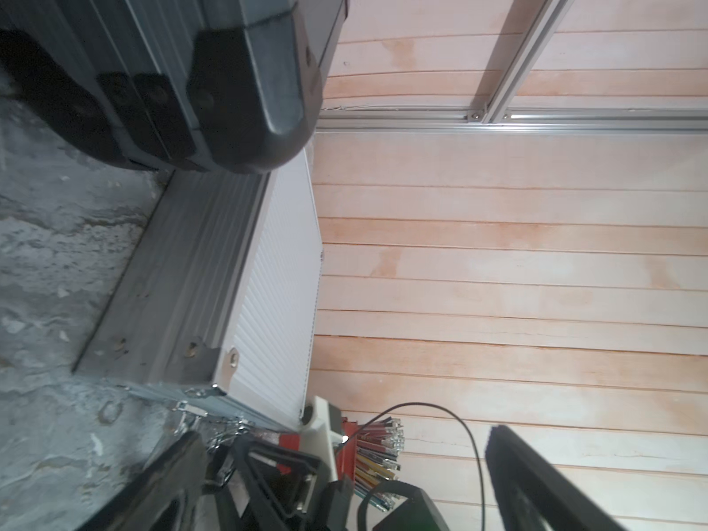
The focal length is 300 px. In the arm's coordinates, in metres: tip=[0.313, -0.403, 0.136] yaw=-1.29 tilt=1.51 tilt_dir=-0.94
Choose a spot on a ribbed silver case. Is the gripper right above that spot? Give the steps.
Ribbed silver case: at (202, 336)
Spot straight below the gripper: (2, 427)
Gap right in the picture: about 0.035 m
Gap up in the picture: about 0.019 m
Picture right, in the arm's axes = (cos(yaw), sin(yaw)) = (cos(-1.29), sin(-1.29)) = (0.277, -0.961)
Picture up, in the arm's axes = (-sin(yaw), cos(yaw)) = (0.961, 0.277)
Move = gap right * picture right + gap up * picture up = 0.035 * (0.277, -0.961) + 0.019 * (0.961, 0.277) = (0.028, -0.028) m
Goal = tip + move = (0.313, -0.403) + (0.028, -0.028) = (0.341, -0.431) m
Distance to move = sqrt(0.028^2 + (-0.028)^2) = 0.040 m
Lined up (within 0.02 m)? 0.040 >= 0.02, so no
